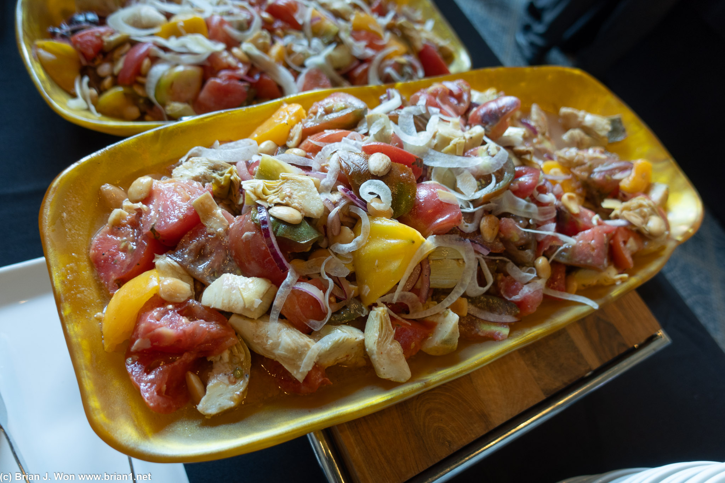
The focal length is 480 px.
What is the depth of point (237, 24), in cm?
47.8
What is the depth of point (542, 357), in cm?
39.0
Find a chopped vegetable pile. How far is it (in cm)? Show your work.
Pixel: (364, 241)
Opposite edges: (112, 298), (651, 172)
Span in the image = sqrt((651 - 112)**2 + (298 - 172)**2) = 554 px
Actual span ~ 37.2 cm
Distance = focal length * actual span / span in the image = 480 * 37.2 / 554 = 32.2 cm
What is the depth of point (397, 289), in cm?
31.6
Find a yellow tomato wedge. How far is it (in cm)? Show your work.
Pixel: (383, 256)
Opposite edges: (363, 303), (399, 222)
Span in the image = sqrt((399 - 363)**2 + (303 - 222)**2) = 89 px
Actual span ~ 5.7 cm
Distance = focal length * actual span / span in the image = 480 * 5.7 / 89 = 30.7 cm
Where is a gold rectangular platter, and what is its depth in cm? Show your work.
Pixel: (344, 396)
Opposite edges: (70, 340), (684, 178)
Span in the image = sqrt((684 - 70)**2 + (340 - 178)**2) = 635 px
Actual span ~ 40.0 cm
Distance = focal length * actual span / span in the image = 480 * 40.0 / 635 = 30.2 cm
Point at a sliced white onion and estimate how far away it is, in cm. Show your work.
Pixel: (461, 282)
Opposite edges: (415, 318), (460, 238)
Span in the image = sqrt((460 - 415)**2 + (318 - 238)**2) = 92 px
Actual span ~ 6.4 cm
Distance = focal length * actual span / span in the image = 480 * 6.4 / 92 = 33.4 cm
